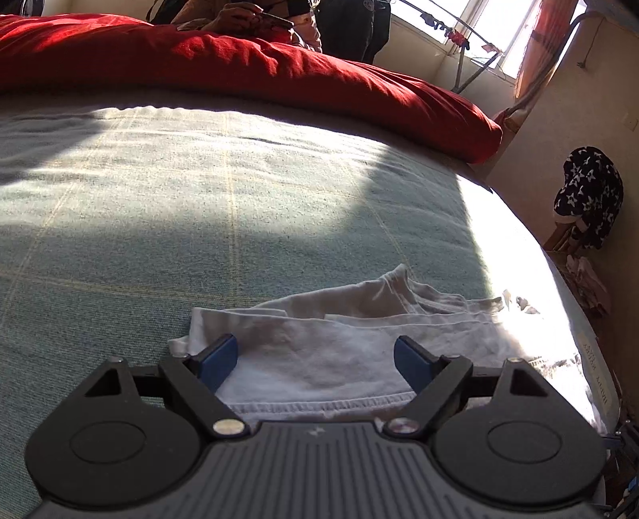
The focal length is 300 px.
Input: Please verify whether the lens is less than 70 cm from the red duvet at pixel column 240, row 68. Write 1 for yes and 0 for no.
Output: 1
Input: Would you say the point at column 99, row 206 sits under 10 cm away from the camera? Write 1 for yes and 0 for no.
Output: 0
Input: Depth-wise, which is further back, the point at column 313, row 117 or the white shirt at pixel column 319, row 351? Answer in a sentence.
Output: The farther one is the point at column 313, row 117.
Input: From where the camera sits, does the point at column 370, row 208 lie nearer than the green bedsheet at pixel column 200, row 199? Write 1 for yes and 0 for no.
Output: 0
